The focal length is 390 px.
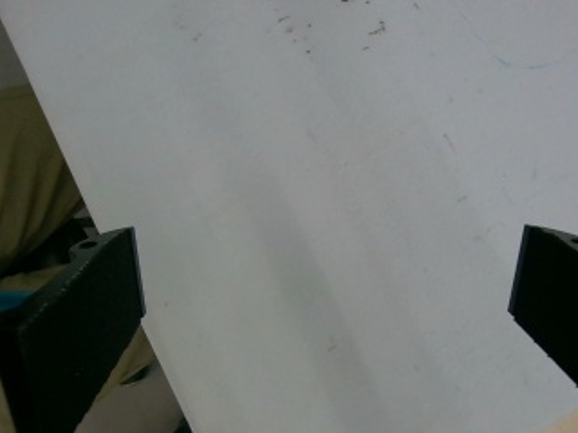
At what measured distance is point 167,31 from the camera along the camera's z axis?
287 mm

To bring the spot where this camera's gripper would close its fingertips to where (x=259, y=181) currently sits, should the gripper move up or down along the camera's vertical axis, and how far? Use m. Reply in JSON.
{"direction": "up", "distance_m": 0.030}

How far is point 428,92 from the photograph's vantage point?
278 millimetres

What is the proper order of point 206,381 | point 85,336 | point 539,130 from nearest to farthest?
1. point 85,336
2. point 206,381
3. point 539,130

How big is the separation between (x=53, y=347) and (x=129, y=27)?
0.288 meters

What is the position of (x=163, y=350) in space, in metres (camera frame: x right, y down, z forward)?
(-0.079, 0.085, 0.246)

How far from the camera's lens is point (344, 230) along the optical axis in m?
0.261

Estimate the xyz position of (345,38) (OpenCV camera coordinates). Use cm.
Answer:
(4.1, -12.9, 28.4)

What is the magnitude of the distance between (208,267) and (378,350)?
12.0cm

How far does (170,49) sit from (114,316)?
25.0 cm

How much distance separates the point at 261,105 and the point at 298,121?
0.029 m

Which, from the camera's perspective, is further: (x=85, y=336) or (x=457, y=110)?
(x=457, y=110)

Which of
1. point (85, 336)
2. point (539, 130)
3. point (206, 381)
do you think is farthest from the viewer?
point (539, 130)

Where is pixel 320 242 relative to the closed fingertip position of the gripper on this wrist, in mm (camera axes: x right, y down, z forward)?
(14, 11, 147)

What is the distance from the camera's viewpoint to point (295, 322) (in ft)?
0.821

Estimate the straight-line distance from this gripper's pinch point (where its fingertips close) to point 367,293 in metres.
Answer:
0.154

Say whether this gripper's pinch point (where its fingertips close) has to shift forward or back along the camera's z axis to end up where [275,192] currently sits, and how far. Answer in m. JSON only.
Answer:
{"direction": "forward", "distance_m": 0.153}

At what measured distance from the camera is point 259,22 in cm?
28.8

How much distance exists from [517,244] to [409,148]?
3.73 inches

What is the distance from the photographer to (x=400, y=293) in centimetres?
25.4

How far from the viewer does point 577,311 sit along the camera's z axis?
0.261 ft

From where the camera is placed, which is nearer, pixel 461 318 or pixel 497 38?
pixel 461 318

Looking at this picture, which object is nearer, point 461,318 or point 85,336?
point 85,336

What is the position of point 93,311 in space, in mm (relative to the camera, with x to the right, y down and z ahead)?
(-39, 19, 78)

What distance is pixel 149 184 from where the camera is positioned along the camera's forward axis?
0.873ft

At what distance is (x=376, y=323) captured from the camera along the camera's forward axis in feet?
0.821

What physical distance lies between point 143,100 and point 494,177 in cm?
25.0
